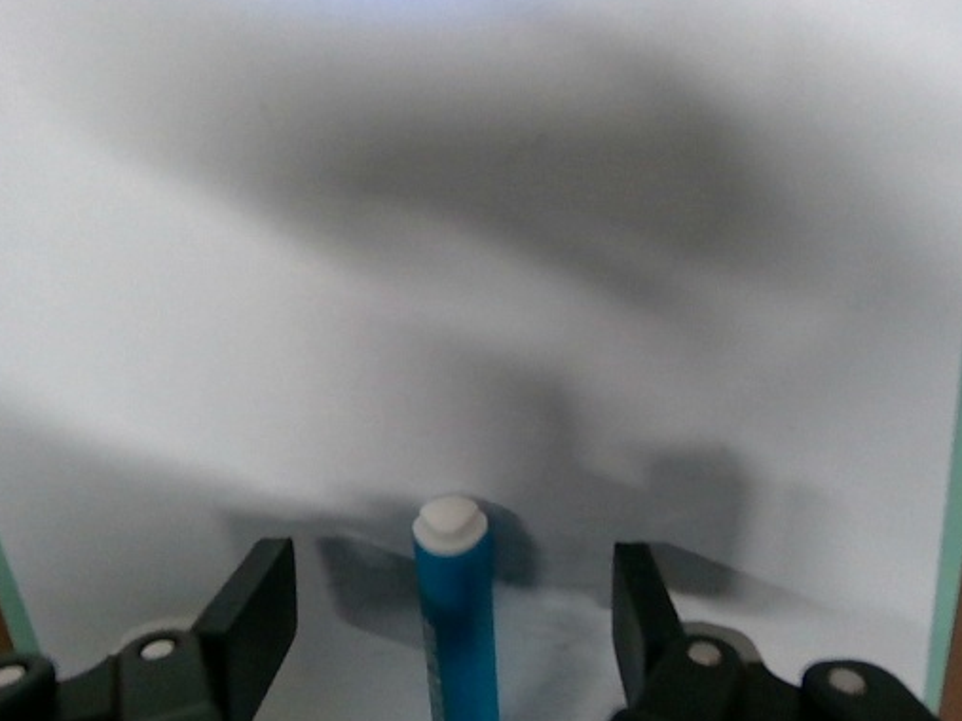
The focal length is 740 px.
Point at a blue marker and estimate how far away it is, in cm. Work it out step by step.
Pixel: (458, 636)
Endpoints: (423, 629), (493, 627)
Size in pixels = √((493 − 423)² + (629 − 627)²) = 70 px
Physical size ≈ 1.5 cm
Depth = focal length × physical size ÷ size in pixels = 740 × 1.5 ÷ 70 = 15.9 cm
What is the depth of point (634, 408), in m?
0.146
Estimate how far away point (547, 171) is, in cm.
13.3
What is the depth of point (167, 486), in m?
0.164
